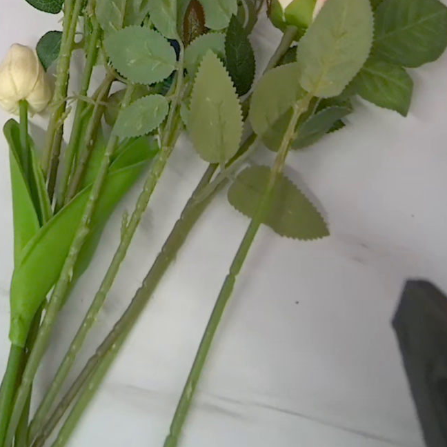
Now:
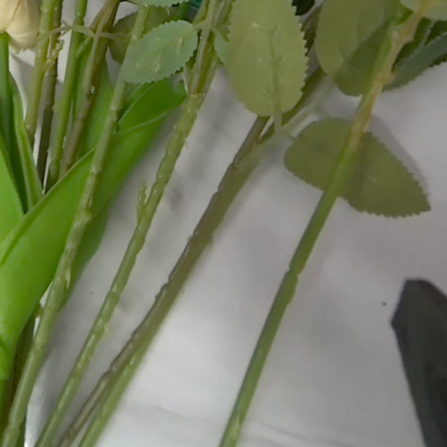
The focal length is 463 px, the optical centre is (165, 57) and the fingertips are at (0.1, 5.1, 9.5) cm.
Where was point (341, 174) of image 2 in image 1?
[264, 204]
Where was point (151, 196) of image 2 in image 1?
[131, 220]
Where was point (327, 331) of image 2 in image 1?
[258, 324]
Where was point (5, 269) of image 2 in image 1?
[25, 266]
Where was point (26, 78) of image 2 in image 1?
[38, 135]
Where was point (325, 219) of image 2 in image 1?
[252, 239]
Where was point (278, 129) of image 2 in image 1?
[223, 172]
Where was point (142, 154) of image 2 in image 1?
[126, 189]
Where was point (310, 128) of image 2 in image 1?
[245, 172]
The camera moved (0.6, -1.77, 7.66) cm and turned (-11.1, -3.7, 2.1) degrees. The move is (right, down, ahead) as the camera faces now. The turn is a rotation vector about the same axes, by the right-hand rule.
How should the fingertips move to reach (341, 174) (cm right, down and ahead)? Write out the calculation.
Same point in image 1: (264, 204)
Lens distortion: small, but non-square pixels can throw off triangulation
Depth by eye ≈ 16.2 cm
Right of the camera ≈ 6.2 cm
Down from the camera ≈ 3.9 cm
From the fingertips = (right, down, depth) - fingertips = (6.2, 3.9, 16.2) - (0.1, 5.1, 9.5) = (6.1, -1.2, 6.7) cm
Would the fingertips close on that exact spot? no
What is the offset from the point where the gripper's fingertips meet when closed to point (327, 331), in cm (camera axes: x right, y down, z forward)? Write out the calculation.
Same point in image 1: (258, 324)
Lens distortion: small
With the camera's turn undone = (258, 324) rotated by (11.1, 3.7, -2.1) degrees = (288, 214)
Parallax in y = 214 - 331 = -117 px
Pixels from centre = 214 - 57 = 157 px
Depth = (focal length × move down - pixels from centre × move ahead) / parallax = (463 × (-1.77) - 157 × 7.66) / (-117) = (-819.51 - 1202.62) / (-117) = -2022.13 / (-117) = 17.3 cm
Right of the camera ≈ 6.1 cm
Down from the camera ≈ 9.6 cm
From the fingertips = (right, down, depth) - fingertips = (6.1, 9.6, 17.3) - (0.1, 5.1, 9.5) = (6.0, 4.5, 7.8) cm
Would the fingertips close on that exact spot? no
